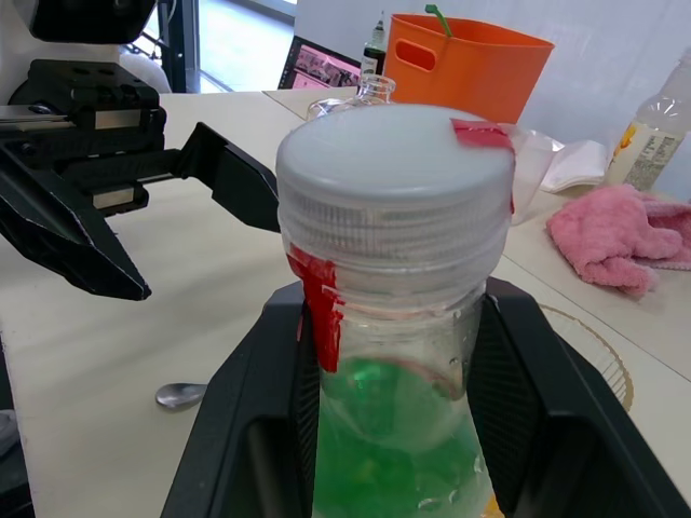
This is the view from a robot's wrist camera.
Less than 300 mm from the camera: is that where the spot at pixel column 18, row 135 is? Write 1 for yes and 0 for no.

1

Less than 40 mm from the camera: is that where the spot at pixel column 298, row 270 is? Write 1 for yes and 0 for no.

0

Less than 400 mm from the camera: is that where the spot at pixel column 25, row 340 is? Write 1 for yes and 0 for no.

1

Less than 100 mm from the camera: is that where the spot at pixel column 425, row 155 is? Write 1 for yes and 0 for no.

1

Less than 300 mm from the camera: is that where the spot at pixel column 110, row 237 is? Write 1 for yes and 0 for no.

1

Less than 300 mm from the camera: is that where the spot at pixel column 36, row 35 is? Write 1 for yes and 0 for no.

1

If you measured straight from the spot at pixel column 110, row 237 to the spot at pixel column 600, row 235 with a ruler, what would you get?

~430 mm

